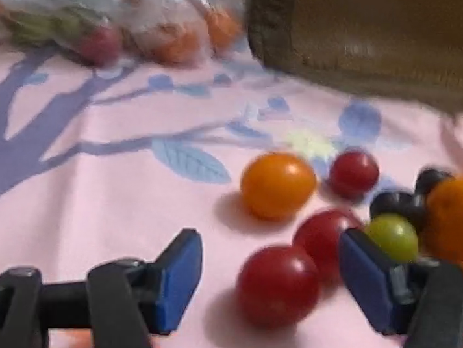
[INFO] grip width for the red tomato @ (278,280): 29mm
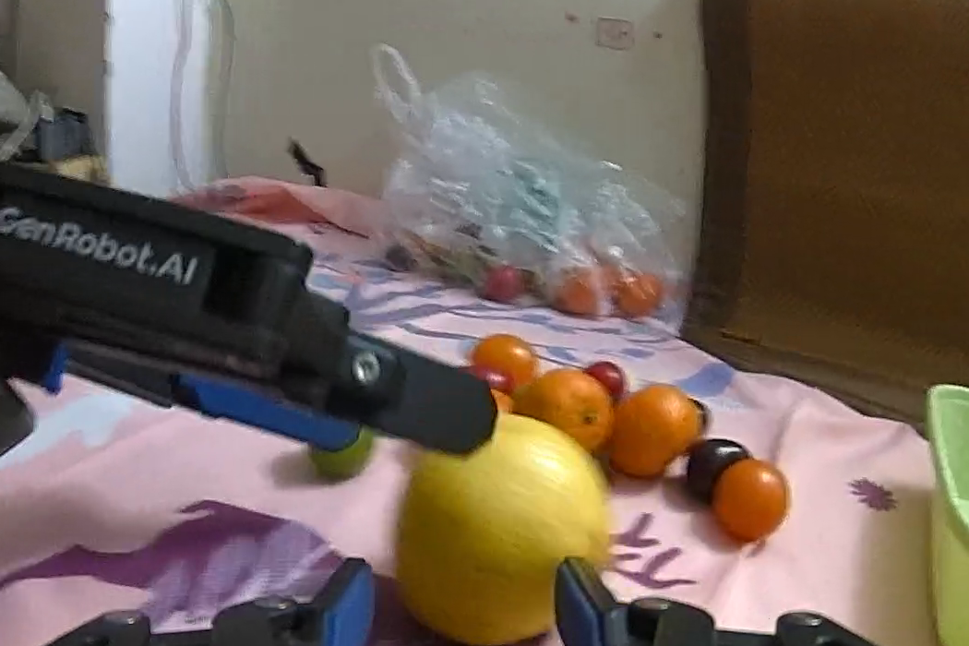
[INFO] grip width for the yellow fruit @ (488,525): 54mm
